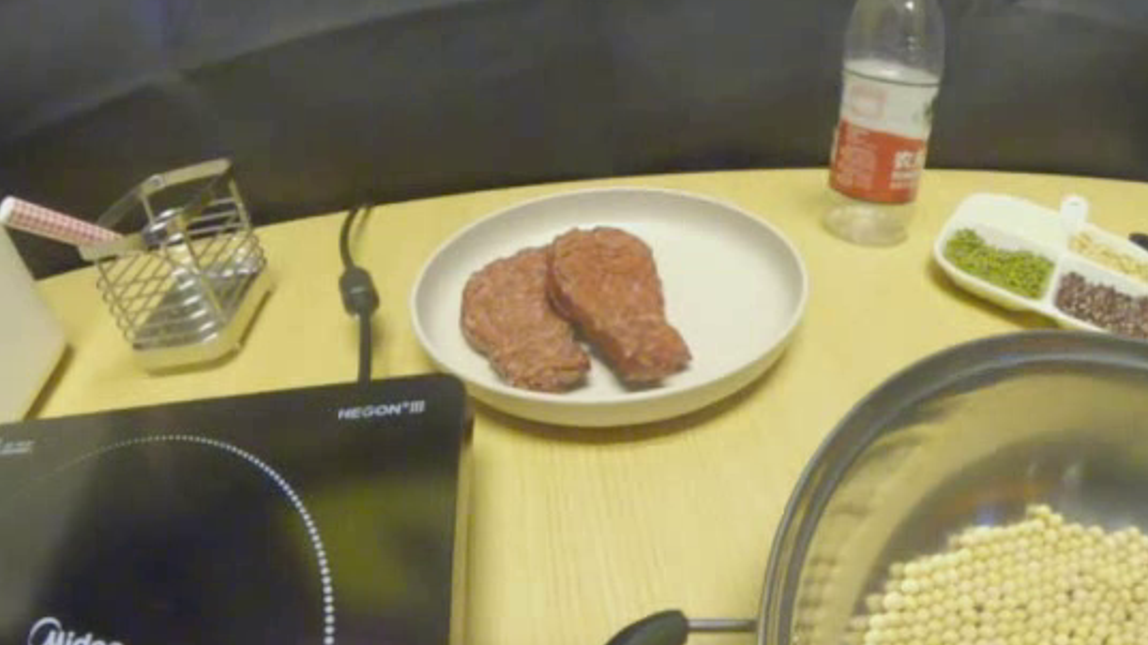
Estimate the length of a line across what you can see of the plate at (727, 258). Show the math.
Real size ≈ 21.9 cm
Opposite edges: (412, 306), (804, 306)
Apparent size = 804 − 412 = 392 px
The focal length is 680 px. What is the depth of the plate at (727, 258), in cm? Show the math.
Depth = focal length × real size ÷ apparent size = 680 × 21.9 ÷ 392 = 38.0 cm
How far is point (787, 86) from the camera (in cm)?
48.0
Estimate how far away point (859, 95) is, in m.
0.37
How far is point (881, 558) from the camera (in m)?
0.22
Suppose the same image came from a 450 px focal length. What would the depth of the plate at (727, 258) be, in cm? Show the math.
Depth = focal length × real size ÷ apparent size = 450 × 21.9 ÷ 392 = 25.1 cm
